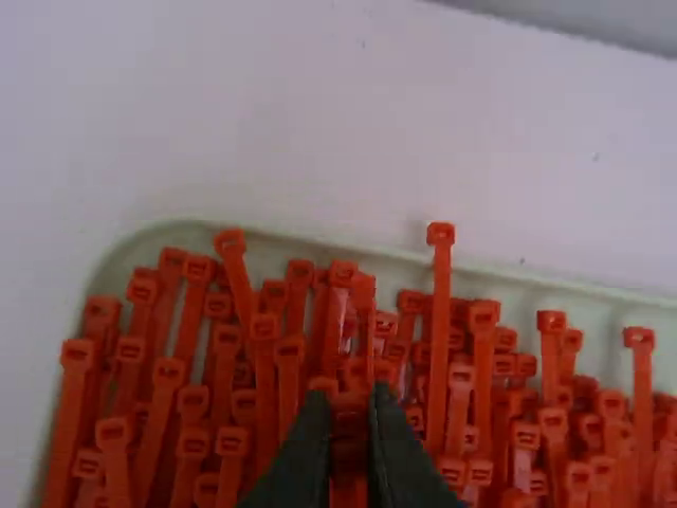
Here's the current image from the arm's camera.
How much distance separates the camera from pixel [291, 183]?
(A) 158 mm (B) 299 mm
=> A
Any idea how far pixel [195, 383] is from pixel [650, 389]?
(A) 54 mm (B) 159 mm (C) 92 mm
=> B
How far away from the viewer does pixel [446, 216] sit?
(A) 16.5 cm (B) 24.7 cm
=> A
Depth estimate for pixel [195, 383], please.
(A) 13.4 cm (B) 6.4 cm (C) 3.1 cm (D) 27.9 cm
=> A
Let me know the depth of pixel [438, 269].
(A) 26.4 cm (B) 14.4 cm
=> B
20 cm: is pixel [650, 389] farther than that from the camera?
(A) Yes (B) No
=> B
